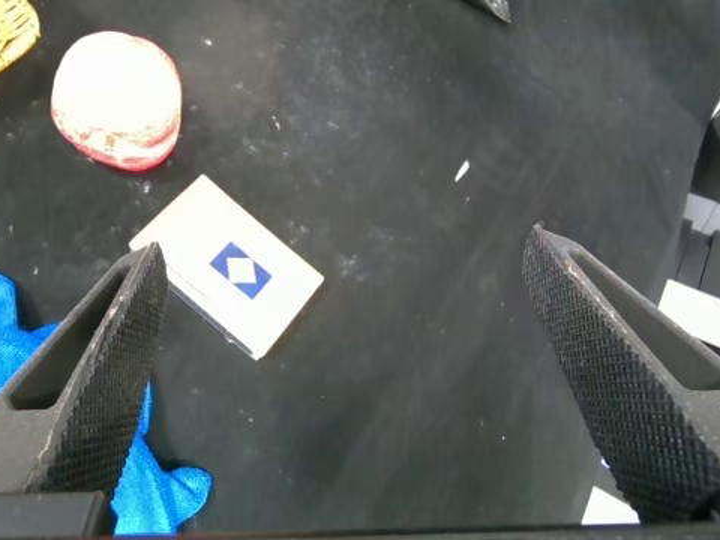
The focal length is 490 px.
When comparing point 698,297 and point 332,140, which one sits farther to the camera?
point 698,297

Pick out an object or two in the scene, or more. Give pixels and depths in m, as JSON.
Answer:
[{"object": "card box", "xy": [228, 269], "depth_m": 0.270}]

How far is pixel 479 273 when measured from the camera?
35.9cm

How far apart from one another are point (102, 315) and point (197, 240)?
0.189 metres

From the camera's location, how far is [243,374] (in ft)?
0.893

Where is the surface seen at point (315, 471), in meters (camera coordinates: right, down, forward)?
(-0.025, 0.114, 0.272)

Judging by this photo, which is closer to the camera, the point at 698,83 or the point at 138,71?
the point at 138,71

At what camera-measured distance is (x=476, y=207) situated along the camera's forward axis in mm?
378

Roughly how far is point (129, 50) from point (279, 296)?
0.154 metres

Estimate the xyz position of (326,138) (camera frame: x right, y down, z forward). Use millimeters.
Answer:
(-25, -93, 343)

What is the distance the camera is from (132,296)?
0.092m

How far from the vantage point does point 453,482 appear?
0.304 m

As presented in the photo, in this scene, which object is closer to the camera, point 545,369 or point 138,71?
point 138,71

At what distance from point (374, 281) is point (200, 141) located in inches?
5.74

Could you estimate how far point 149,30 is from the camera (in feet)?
1.026

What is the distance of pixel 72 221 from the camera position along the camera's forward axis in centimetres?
25.9

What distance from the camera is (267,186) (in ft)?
1.031

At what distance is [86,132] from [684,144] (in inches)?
20.69
